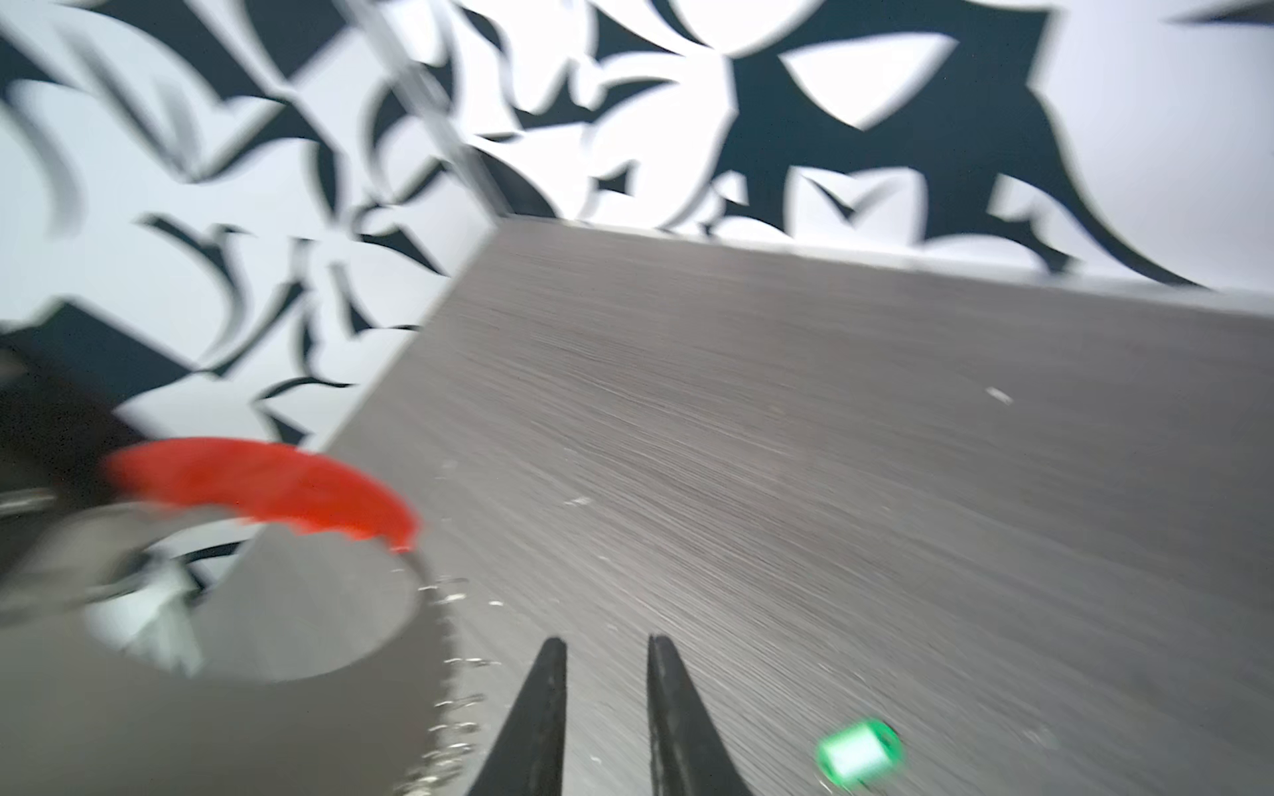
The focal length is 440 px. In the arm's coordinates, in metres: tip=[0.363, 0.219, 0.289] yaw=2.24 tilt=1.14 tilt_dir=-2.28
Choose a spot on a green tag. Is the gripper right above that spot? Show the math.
Green tag: at (856, 750)
Spot straight below the gripper: (765, 722)
Gap right in the picture: about 0.052 m
Gap up in the picture: about -0.016 m
Picture right, in the arm's axes = (cos(yaw), sin(yaw)) = (cos(2.24), sin(2.24)) = (-0.620, 0.784)
Picture up, in the arm's axes = (-sin(yaw), cos(yaw)) = (-0.784, -0.620)
Move = gap right * picture right + gap up * picture up = 0.052 * (-0.620, 0.784) + (-0.016) * (-0.784, -0.620) = (-0.020, 0.051) m
Target = tip + move = (0.363, 0.219) + (-0.020, 0.051) = (0.343, 0.270) m
Length of the move = sqrt((-0.020)^2 + 0.051^2) = 0.055 m
Lined up (within 0.02 m)? 0.055 >= 0.02, so no
